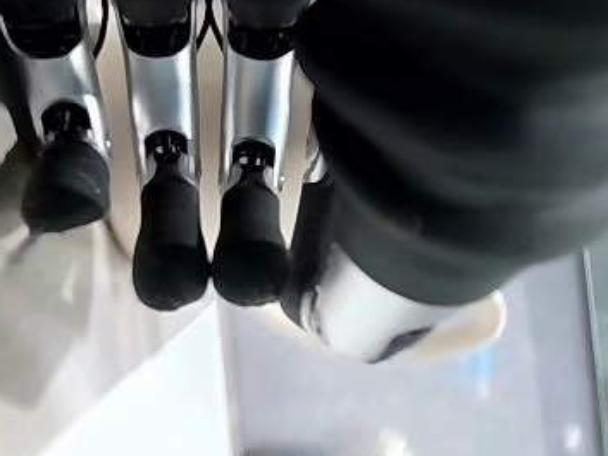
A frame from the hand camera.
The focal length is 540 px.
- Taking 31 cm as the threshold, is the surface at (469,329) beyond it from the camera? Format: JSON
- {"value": false}
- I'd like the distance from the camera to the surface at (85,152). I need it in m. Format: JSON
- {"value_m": 0.125}
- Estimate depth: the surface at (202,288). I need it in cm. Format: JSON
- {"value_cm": 13.2}
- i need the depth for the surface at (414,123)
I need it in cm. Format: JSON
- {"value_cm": 7.0}
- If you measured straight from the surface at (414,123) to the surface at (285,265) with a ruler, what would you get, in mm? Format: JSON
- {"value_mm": 69}
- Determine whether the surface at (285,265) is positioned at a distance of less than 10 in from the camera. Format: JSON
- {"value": true}
